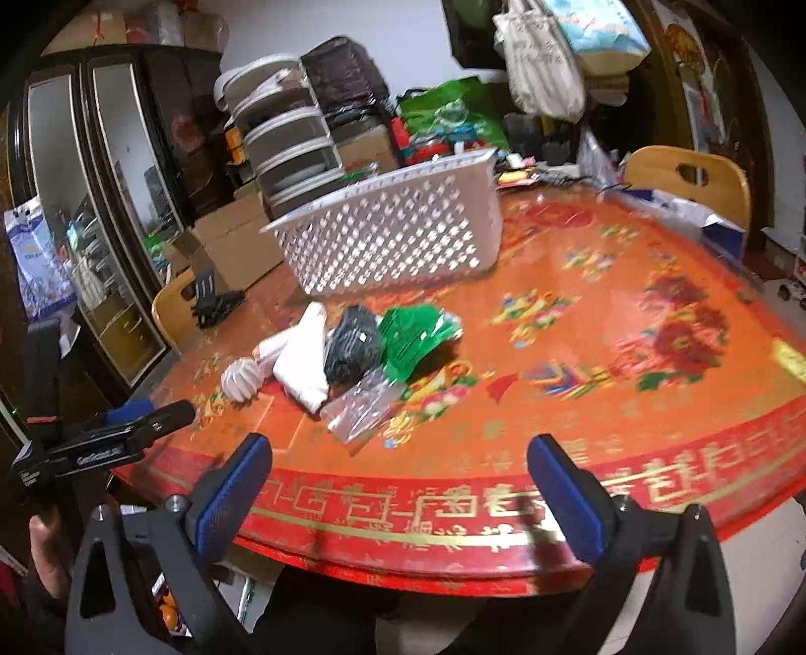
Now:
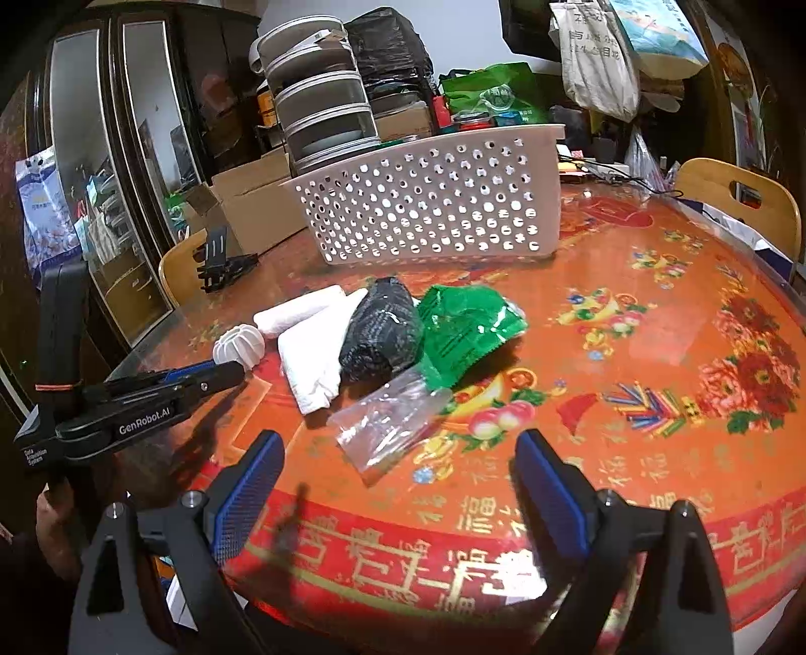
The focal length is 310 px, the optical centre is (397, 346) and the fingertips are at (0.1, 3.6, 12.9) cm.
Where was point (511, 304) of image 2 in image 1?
[447, 314]
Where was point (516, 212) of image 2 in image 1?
[456, 237]
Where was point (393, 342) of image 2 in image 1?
[362, 354]
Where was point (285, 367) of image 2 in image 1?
[283, 382]
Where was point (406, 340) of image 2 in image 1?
[372, 351]
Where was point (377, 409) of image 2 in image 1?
[353, 401]
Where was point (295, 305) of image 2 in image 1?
[285, 334]
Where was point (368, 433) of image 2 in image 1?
[349, 419]
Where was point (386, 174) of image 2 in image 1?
[348, 217]
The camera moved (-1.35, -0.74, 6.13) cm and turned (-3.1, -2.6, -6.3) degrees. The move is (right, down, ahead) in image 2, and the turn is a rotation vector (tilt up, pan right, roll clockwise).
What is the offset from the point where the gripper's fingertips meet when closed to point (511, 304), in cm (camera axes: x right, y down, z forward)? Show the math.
In image 1: (447, 314)
Lens distortion: too large to triangulate
Depth: about 16.6 cm
Right of the camera: about 6.4 cm
Down from the camera: about -2.4 cm
From the fingertips = (right, down, depth) - fingertips = (6.4, -2.4, 16.6) - (0.1, 3.6, 12.9) = (6.3, -6.0, 3.7) cm
Would closing now pinch that exact spot? no
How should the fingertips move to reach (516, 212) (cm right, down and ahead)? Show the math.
In image 1: (456, 237)
Lens distortion: too large to triangulate
Depth: about 22.6 cm
Right of the camera: about 9.8 cm
Down from the camera: about -11.1 cm
From the fingertips = (right, down, depth) - fingertips = (9.8, -11.1, 22.6) - (0.1, 3.6, 12.9) = (9.7, -14.7, 9.7) cm
Would closing now pinch that exact spot? no
